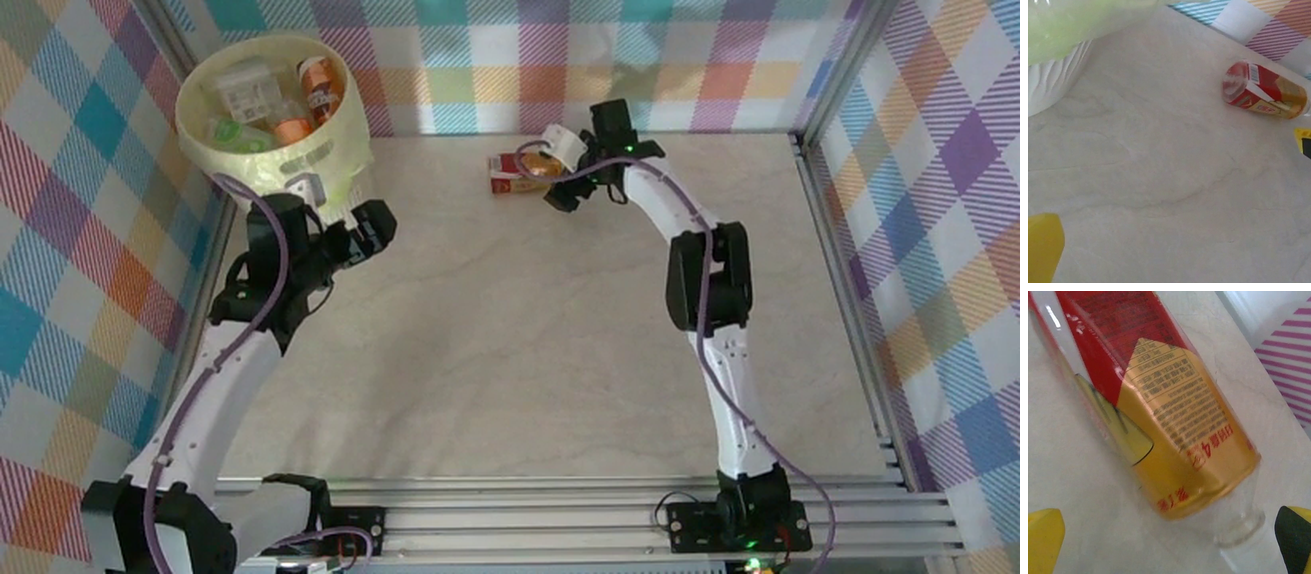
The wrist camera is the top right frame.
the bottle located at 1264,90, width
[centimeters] Approximately 7.0 cm.
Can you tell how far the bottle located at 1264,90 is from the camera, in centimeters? Approximately 43.7 cm.
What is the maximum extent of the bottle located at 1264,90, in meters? Approximately 0.158 m.
